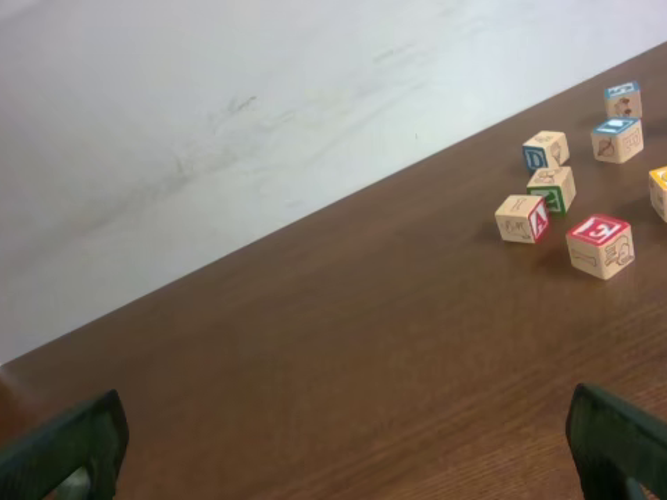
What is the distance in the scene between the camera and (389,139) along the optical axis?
60.4 cm

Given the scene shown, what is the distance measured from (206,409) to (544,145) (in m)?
0.40

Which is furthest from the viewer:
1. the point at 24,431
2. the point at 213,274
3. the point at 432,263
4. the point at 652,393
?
the point at 213,274

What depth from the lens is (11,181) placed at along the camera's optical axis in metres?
0.59

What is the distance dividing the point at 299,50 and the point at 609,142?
355mm

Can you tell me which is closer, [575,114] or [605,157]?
[605,157]

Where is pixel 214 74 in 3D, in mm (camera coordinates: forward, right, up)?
(547, -142, 211)

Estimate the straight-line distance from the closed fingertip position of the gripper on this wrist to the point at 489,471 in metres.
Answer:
0.19

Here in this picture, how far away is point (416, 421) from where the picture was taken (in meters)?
0.29

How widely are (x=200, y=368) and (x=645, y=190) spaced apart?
43.3cm

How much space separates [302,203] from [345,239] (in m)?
0.13

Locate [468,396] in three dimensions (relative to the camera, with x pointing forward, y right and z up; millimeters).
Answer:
(284, 87, -94)

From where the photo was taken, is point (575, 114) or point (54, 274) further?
point (54, 274)

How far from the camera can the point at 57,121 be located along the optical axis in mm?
557

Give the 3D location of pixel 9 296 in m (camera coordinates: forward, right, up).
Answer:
(0.656, -0.463, -0.067)

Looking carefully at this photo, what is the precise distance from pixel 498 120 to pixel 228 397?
0.49 metres

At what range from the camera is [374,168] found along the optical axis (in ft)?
2.04

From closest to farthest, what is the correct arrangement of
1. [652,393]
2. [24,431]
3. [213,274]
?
[652,393], [24,431], [213,274]

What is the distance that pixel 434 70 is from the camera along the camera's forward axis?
56.9cm

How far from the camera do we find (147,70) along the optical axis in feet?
1.77

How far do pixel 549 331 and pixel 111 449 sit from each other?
0.918 ft

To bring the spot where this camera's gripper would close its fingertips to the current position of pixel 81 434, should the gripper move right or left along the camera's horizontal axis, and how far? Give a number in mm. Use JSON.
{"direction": "left", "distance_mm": 47}

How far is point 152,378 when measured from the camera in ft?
1.56

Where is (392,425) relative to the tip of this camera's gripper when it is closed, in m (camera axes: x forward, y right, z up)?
(0.198, 0.036, -0.081)

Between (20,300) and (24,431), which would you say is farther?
(20,300)

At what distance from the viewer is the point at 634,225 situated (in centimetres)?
33.9

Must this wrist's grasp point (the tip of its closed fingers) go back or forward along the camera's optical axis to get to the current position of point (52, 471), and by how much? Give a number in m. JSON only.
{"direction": "back", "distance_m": 0.021}
